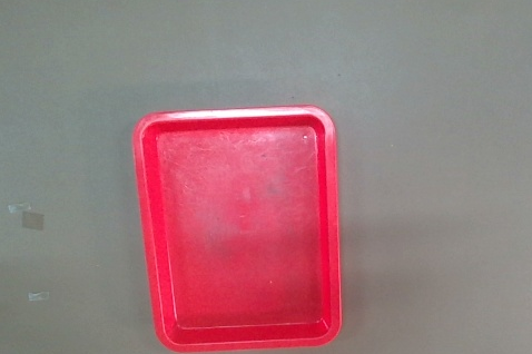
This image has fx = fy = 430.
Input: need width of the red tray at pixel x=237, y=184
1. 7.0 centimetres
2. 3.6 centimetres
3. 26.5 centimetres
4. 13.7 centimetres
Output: 3
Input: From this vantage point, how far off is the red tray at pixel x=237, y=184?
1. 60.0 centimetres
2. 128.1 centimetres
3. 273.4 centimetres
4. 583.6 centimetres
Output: 1
